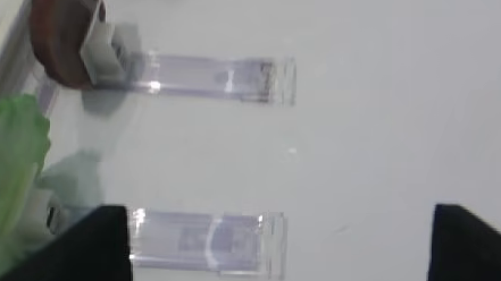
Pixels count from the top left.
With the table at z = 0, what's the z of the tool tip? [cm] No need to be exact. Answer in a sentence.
The drop is 19cm.
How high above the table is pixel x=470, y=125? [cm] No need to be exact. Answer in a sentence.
Its height is 0cm.
